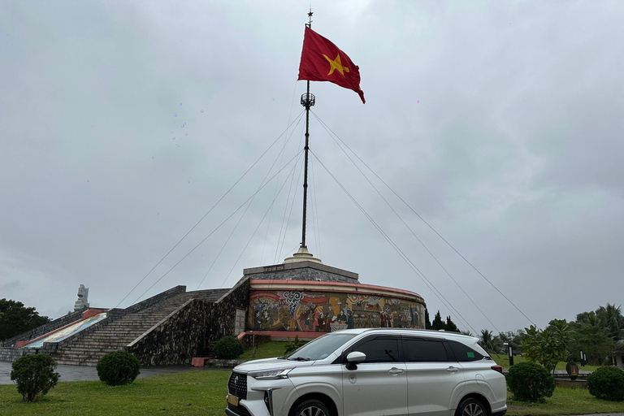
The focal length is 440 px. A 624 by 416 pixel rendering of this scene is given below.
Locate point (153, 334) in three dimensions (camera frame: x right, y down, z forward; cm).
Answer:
(-713, 567, 1966)

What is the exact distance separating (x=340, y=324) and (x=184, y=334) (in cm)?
865

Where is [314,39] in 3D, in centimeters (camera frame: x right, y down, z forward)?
(13, -1085, 2819)

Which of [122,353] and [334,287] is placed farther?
[334,287]

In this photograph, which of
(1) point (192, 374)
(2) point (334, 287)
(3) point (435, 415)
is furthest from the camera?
(2) point (334, 287)

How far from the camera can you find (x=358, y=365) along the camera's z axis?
6.86 meters

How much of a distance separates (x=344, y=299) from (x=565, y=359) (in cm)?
1135

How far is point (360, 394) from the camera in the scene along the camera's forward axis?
6.65 metres

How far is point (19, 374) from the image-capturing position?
9586 mm

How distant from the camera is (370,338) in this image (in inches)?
285

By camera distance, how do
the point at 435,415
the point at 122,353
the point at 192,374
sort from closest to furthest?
the point at 435,415, the point at 122,353, the point at 192,374

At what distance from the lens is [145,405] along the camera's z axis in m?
9.36

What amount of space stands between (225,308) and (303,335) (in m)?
4.57

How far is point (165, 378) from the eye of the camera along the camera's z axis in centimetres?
1434

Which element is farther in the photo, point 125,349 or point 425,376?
point 125,349

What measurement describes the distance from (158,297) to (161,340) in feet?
31.7

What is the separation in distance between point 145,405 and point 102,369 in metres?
3.49

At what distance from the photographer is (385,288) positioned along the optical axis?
2736 centimetres

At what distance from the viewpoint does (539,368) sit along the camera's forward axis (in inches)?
481

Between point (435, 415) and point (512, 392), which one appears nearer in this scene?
point (435, 415)

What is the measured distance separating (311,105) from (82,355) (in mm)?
23845

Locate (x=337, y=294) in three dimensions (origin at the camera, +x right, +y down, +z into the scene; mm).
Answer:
(1487, 5029, 25453)

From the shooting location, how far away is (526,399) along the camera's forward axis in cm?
1193
